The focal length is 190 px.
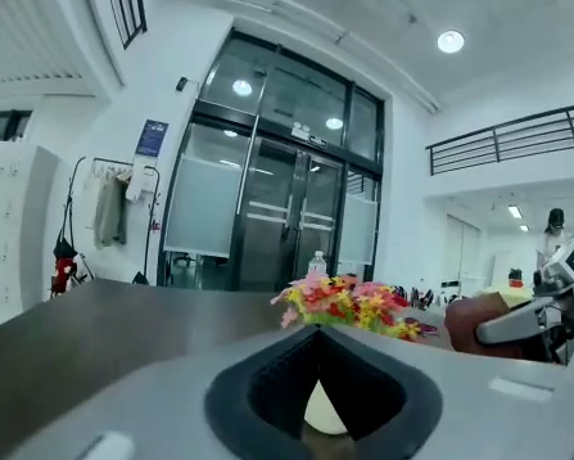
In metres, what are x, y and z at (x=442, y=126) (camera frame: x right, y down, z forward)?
(3.643, -2.553, 3.437)

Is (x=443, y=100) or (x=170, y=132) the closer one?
(x=170, y=132)

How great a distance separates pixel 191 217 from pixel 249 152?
1200 millimetres

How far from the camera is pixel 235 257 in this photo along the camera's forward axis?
2.65m

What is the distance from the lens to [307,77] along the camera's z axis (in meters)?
3.15

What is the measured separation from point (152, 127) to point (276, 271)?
2.52 meters

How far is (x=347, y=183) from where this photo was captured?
3239mm

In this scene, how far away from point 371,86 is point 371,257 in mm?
3703

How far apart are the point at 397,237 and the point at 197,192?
342.5 cm

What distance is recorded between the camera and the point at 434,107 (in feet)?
11.70

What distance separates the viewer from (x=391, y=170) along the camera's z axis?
332.1cm

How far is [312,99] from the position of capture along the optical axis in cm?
317.8

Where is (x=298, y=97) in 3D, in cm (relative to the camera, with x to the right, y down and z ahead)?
(14.0, -237.0, 307.8)

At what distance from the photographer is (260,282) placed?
2798 millimetres

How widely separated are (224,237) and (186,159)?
1.17 m

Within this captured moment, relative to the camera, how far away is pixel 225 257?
2674 millimetres

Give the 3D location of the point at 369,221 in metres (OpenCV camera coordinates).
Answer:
(1.562, -0.164, 3.485)

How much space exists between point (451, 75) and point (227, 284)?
608.9 cm

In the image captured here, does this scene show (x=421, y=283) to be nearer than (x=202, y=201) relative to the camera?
No

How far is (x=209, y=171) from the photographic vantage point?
2.60 m
